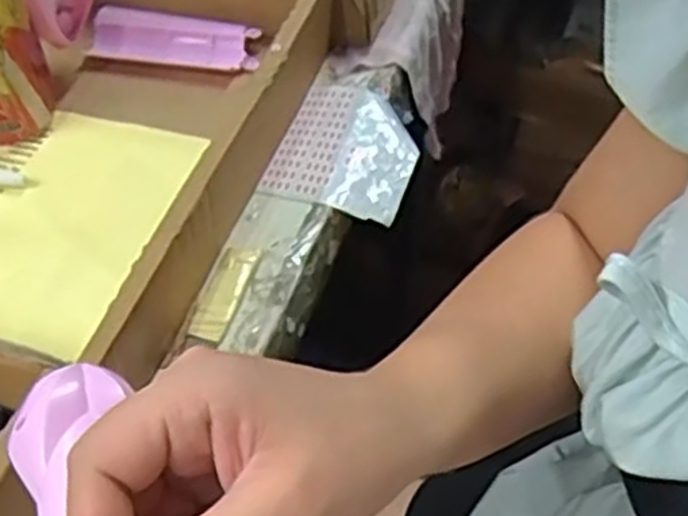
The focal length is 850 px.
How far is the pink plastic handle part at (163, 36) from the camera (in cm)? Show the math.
Edge pixels: (92, 31), (250, 54)
True span ≈ 11.4 cm
Span in pixels = √((250 - 92)² + (54 - 31)²) = 160 px
Depth = focal length × true span / span in pixels = 850 × 11.4 / 160 = 60.6 cm
